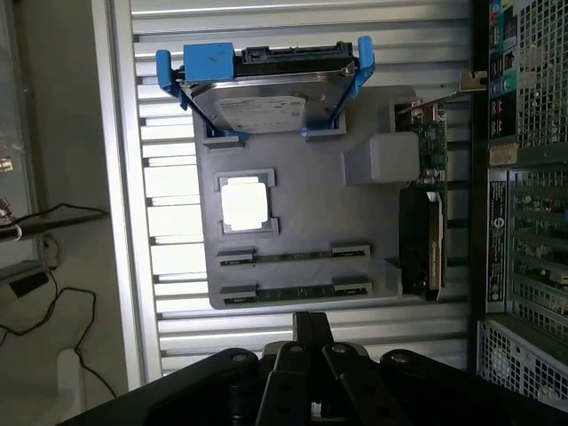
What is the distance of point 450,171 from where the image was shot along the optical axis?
35.0 cm

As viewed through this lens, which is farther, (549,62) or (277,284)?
(277,284)

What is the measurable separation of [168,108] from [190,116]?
23 mm

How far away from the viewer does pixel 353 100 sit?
0.341m

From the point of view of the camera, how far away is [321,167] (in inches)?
13.47

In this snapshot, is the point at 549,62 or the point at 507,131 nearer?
the point at 549,62

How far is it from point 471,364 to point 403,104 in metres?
0.276

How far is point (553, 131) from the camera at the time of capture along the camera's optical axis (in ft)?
0.824

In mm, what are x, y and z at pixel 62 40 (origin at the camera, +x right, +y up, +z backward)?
(-717, 574, -1121)

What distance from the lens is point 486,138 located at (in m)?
0.329

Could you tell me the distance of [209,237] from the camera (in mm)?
347

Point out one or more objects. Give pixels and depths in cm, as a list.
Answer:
- processor chip (241, 202): 33.1 cm
- similar thin strip (293, 257): 34.6 cm
- ram (295, 289): 34.7 cm
- expansion card (430, 143): 27.7 cm
- hard drive (262, 101): 22.8 cm
- tabletop (169, 267): 35.7 cm

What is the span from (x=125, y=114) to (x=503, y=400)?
0.367m

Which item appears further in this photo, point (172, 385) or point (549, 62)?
point (549, 62)

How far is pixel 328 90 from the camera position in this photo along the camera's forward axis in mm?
216

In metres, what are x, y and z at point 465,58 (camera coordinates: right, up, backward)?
(0.179, 0.156, -0.340)

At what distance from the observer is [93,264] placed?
47.78 inches
